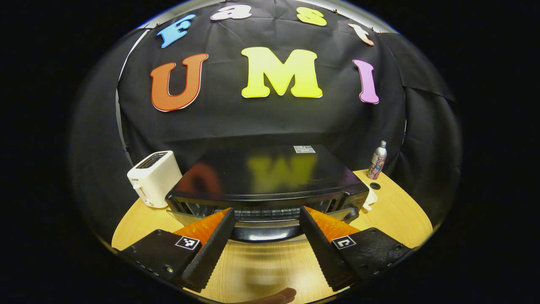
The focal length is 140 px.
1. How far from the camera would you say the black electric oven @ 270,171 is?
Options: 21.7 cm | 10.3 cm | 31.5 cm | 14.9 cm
21.7 cm
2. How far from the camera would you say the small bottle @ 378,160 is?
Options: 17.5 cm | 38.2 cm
38.2 cm
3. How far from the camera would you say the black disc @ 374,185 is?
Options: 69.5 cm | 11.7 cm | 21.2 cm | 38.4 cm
38.4 cm
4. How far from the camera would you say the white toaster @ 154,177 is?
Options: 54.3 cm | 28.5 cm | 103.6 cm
28.5 cm
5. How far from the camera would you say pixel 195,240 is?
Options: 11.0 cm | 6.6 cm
6.6 cm
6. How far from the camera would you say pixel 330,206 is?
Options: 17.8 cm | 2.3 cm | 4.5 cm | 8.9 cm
17.8 cm
